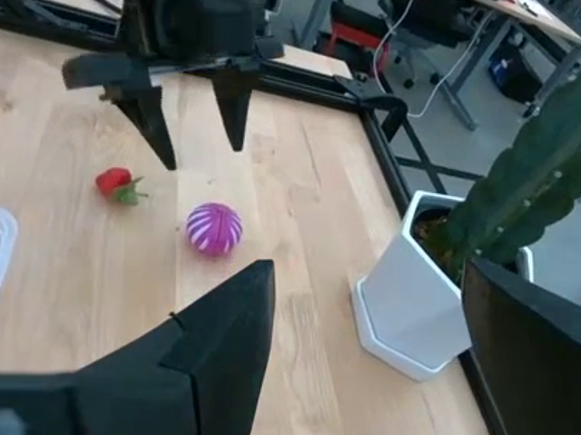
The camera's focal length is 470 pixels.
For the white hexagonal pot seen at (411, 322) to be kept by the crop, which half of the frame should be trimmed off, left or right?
left
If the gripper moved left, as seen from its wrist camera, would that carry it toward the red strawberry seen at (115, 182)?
yes
